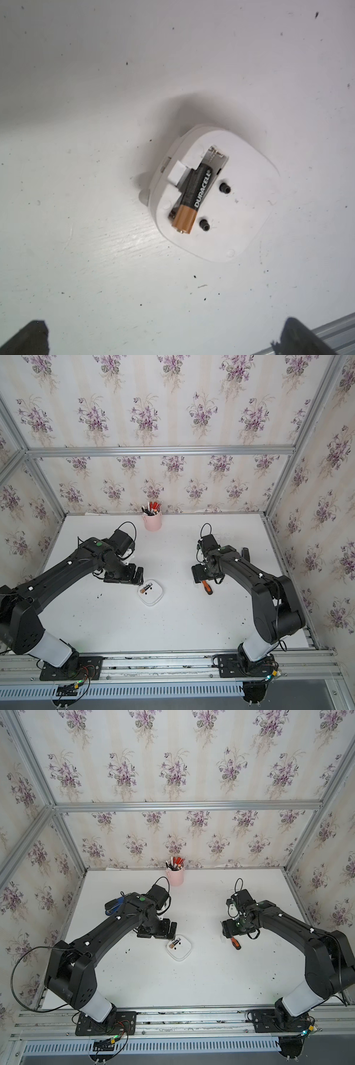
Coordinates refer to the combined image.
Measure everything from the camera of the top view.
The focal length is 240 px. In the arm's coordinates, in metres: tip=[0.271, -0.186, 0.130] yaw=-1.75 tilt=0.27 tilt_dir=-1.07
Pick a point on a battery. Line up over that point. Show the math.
Battery: at (187, 198)
Spot straight below the gripper: (134, 214)
Gap right in the image ≈ 0.034 m
Gap up in the image ≈ 0.024 m
Image right, in the arm's axes = (cos(yaw), sin(yaw)) = (cos(-1.75), sin(-1.75)) = (-0.178, -0.984)
Image up, in the arm's axes = (-sin(yaw), cos(yaw)) = (0.984, -0.178)
Move = gap right · image right + gap up · image up = 0.034 · (-0.178, -0.984) + 0.024 · (0.984, -0.178) = (0.018, -0.038) m
Goal = tip + move = (0.271, -0.186) + (0.018, -0.038) = (0.289, -0.224) m
Distance to move = √(0.018² + (-0.038)²) = 0.042 m
Already lined up (within 0.02 m)? 0.042 ≥ 0.02, so no
